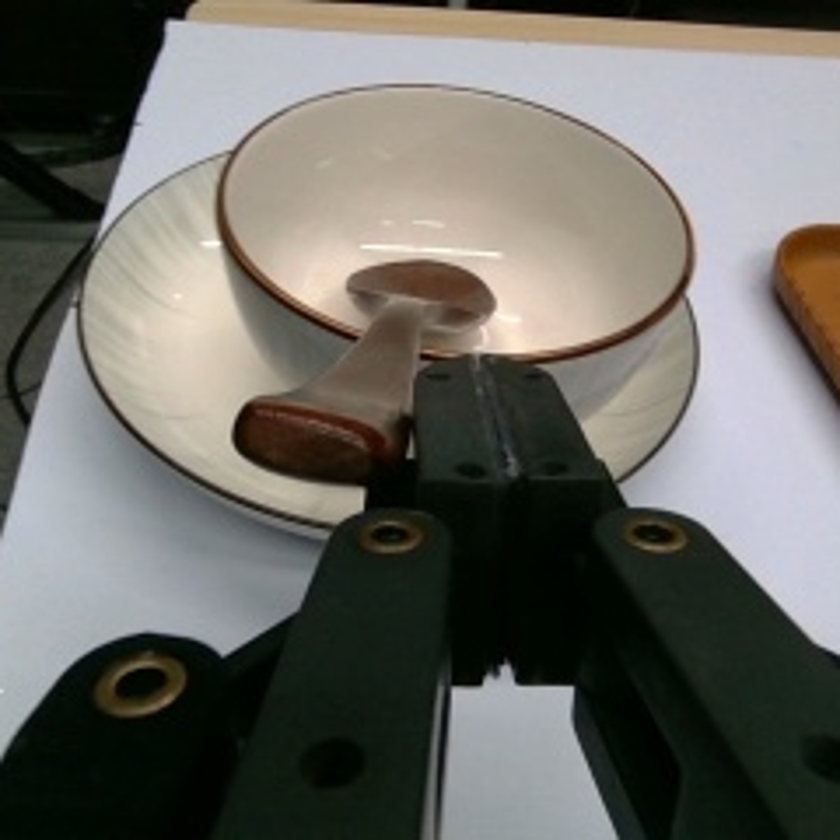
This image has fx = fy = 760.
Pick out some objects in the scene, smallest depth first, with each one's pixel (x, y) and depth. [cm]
- brown wooden spoon: [348, 425], 10.6 cm
- white bowl: [582, 246], 21.7 cm
- white plate: [166, 341], 22.6 cm

